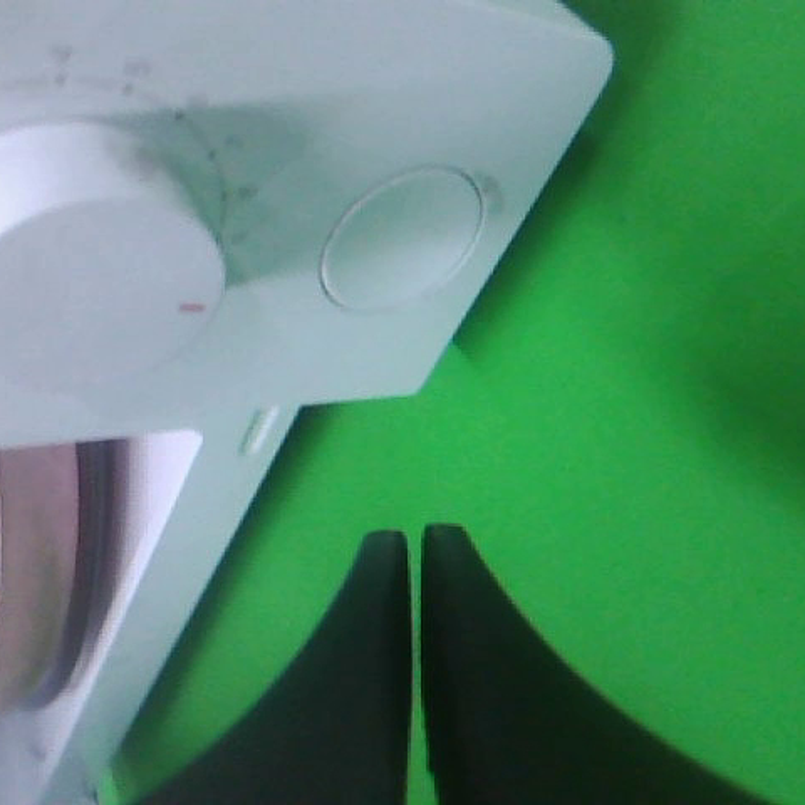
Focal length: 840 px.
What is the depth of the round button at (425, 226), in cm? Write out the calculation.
Actual size: about 3.3 cm
Endpoints: (324, 285), (481, 195)
Size in pixels = sqrt((481 - 324)^2 + (285 - 195)^2) = 181 px
Distance = focal length * actual size / size in pixels = 840 * 3.3 / 181 = 15.3 cm
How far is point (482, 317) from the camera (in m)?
0.202
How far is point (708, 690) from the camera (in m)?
0.158
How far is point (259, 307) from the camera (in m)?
0.146
